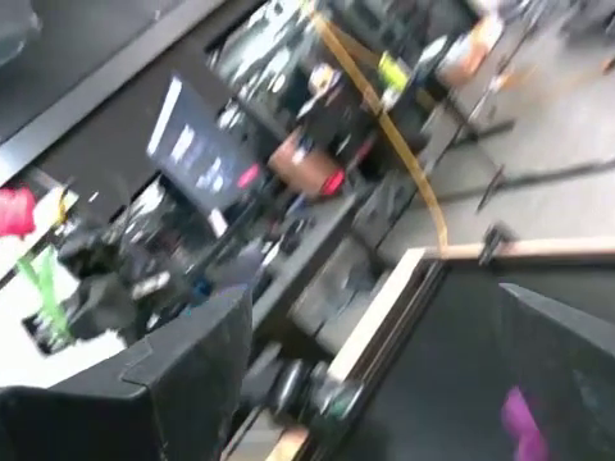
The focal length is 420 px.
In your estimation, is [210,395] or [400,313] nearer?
[210,395]

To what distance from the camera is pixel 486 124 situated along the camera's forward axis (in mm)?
3404

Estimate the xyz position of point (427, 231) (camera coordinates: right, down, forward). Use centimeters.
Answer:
(86.0, 0.5, 290.9)

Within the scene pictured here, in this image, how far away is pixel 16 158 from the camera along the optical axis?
10.674ft

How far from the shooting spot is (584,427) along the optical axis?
70mm

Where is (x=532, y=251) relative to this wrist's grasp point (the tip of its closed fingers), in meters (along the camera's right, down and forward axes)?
(0.326, 0.014, 0.501)

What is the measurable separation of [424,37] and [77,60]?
3442 mm

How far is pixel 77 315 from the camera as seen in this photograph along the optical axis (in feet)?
1.51

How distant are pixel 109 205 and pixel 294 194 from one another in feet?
5.54

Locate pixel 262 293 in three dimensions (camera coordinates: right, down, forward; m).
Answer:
(-0.114, 0.163, 1.084)

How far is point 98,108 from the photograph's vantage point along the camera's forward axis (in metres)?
3.50

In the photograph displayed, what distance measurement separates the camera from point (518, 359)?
0.09 metres

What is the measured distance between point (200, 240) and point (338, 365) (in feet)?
10.20

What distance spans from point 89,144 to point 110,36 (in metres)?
0.90

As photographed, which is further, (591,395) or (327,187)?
(327,187)

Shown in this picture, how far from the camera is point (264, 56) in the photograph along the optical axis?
158.12 inches

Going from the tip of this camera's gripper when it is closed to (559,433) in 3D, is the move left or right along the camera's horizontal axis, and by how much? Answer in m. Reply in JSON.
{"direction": "right", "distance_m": 0.029}

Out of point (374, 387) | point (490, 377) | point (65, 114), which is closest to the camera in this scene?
point (490, 377)

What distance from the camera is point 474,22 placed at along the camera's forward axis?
4804mm

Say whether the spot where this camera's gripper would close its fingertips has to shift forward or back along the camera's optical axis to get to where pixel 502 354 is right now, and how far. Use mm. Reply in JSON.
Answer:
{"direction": "forward", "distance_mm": 434}

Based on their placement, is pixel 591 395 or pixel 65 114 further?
pixel 65 114

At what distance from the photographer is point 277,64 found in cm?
406.2

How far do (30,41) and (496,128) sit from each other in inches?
137.85

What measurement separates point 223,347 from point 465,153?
11.832 feet

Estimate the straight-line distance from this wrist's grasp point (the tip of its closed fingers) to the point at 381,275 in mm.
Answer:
2974

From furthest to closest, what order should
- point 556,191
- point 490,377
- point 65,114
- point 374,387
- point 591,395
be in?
point 65,114
point 556,191
point 374,387
point 490,377
point 591,395

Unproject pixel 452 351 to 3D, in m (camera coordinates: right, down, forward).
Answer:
(0.225, 0.187, 0.624)
